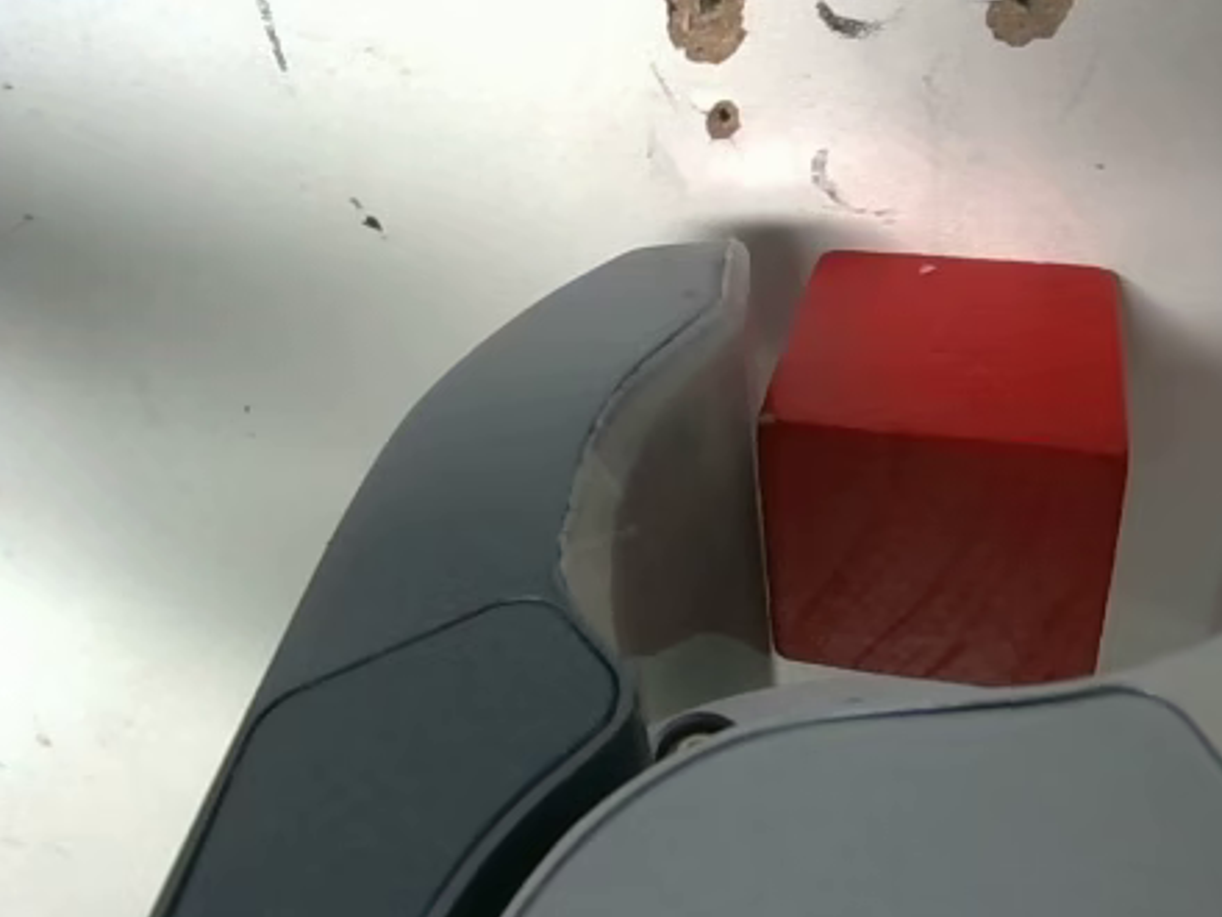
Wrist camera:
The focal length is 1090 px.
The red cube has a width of 39 mm.
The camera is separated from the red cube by 118 mm.
